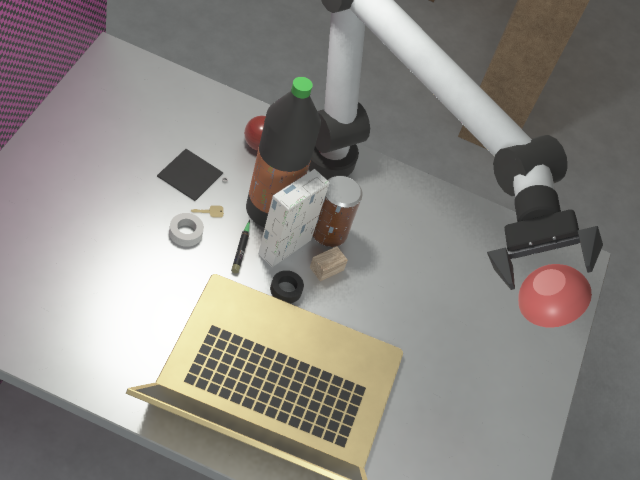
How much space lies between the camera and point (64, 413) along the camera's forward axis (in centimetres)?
225.3

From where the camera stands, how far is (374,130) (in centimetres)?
296.0

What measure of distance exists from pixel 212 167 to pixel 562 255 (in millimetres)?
656

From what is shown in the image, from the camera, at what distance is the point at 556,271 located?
1.379 metres

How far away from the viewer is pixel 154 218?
1.711 metres

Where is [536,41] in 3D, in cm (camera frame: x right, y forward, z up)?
(57.2, 266.3, 52.5)

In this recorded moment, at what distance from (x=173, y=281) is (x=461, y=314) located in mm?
490

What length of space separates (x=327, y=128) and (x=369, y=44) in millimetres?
1499

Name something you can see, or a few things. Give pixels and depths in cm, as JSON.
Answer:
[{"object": "box", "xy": [293, 217], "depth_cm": 161.1}, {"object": "can", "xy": [337, 211], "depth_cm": 166.5}]

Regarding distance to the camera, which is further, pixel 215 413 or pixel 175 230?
pixel 175 230

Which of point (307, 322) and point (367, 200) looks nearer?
point (307, 322)

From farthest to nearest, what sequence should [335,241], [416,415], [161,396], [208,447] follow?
[335,241]
[416,415]
[208,447]
[161,396]

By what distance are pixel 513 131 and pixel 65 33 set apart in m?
0.811

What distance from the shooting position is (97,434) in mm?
2239

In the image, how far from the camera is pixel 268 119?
5.164ft

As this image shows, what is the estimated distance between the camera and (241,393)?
1536 millimetres

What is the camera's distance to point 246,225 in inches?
68.08

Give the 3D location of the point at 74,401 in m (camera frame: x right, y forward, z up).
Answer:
(-0.362, 1.487, -0.238)
